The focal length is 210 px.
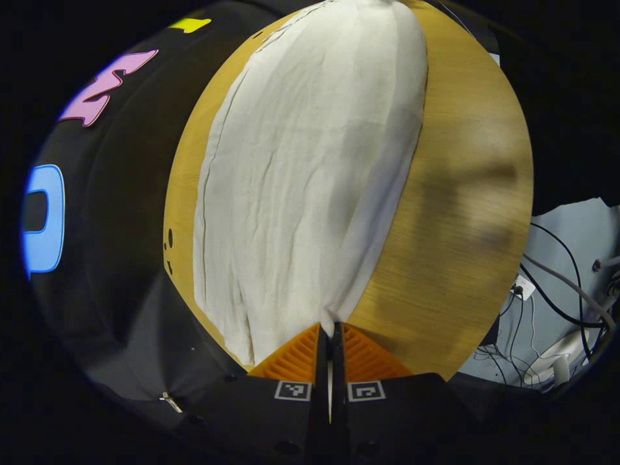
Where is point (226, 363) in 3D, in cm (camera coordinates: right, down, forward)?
(-28.8, 47.7, 50.4)

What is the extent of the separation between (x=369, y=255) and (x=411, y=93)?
0.127 meters

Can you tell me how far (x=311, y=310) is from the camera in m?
0.146

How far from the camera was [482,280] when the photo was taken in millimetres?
79

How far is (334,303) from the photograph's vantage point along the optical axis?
133 millimetres

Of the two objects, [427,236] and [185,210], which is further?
[185,210]

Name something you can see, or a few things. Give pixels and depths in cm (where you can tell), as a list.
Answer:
- round wooden table (462, 213): 8.7 cm
- grey floor (578, 232)

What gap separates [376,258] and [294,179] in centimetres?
9.1

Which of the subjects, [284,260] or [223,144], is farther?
[223,144]

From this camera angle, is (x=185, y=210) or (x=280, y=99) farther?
(x=185, y=210)

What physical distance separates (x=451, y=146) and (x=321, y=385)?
15.5 cm

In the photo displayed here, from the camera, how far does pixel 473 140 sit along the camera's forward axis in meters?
0.079

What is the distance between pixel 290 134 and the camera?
0.522ft

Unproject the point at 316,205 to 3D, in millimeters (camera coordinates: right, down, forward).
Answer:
(5, -22, 142)

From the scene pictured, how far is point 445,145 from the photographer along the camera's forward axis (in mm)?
90

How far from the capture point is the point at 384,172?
11.0cm

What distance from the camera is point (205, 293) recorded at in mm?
286

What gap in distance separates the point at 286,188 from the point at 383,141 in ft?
0.279
